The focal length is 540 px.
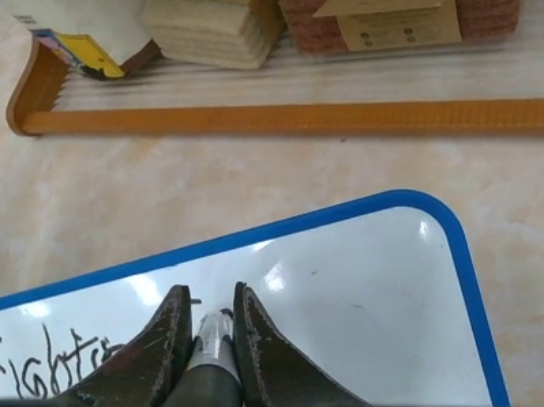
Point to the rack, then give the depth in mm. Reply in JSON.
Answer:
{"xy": [312, 119], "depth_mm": 380}

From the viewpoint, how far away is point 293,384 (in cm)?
8.1

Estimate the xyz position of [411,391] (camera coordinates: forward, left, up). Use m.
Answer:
(0.199, -0.051, -0.070)

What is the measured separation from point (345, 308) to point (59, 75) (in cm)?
44.2

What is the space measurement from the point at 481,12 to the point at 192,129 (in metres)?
0.21

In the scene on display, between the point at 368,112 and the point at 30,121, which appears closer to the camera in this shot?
the point at 368,112

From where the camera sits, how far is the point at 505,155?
342 millimetres

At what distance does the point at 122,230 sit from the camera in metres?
0.42

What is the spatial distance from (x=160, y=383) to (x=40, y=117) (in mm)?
462

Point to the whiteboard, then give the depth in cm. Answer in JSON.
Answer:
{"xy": [368, 302], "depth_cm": 19.7}

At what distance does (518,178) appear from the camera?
332mm

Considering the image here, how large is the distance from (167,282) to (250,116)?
0.21 meters

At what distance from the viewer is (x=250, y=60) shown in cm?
41.3

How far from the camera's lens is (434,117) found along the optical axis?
0.35 metres

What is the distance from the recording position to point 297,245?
0.650 ft

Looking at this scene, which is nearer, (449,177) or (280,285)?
(280,285)

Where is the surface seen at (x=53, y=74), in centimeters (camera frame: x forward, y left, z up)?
(52.2, 21.8, 12.9)

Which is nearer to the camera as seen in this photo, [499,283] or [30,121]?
[499,283]

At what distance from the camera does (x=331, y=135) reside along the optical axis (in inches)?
15.44
